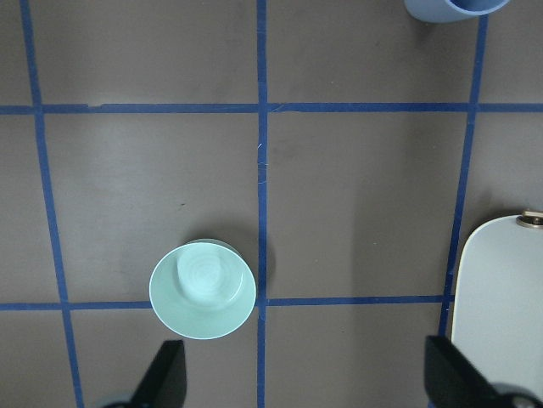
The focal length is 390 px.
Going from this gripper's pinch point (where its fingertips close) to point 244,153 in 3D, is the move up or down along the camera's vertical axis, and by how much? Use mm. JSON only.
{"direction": "up", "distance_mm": 114}

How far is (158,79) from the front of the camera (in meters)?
0.42

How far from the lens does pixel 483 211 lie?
1.557ft

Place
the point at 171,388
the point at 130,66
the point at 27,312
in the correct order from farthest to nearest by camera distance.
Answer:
1. the point at 27,312
2. the point at 130,66
3. the point at 171,388

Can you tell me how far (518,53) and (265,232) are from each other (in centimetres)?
34.6

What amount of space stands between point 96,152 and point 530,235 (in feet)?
1.71

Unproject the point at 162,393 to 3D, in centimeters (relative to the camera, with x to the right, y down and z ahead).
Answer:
(-3.4, 5.7, 11.5)

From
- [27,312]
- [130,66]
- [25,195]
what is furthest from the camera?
[27,312]

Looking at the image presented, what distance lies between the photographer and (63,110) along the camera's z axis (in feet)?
1.40

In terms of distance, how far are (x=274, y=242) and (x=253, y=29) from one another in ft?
0.79

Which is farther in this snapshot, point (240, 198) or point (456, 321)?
point (456, 321)

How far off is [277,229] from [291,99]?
153 mm

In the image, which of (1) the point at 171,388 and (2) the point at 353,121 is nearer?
(1) the point at 171,388

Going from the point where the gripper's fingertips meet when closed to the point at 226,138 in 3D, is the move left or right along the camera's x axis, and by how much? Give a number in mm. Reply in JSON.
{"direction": "left", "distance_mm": 67}

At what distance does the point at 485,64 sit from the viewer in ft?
1.41

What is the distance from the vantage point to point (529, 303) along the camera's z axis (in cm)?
50.1

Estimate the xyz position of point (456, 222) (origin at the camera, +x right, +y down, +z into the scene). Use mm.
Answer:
(219, 25, 477)

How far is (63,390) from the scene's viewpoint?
1.702ft

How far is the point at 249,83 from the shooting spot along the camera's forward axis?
426 mm

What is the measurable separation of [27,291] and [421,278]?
489mm

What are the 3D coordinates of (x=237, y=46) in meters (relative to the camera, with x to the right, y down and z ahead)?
(-0.042, -0.164, 0.415)

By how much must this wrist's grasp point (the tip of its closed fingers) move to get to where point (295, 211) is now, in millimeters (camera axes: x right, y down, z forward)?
(12, -48, 306)

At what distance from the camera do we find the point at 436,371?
135 mm

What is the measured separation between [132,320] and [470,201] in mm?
442

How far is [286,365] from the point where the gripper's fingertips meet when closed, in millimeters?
394

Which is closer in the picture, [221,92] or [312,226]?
[221,92]

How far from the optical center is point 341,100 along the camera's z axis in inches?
17.10
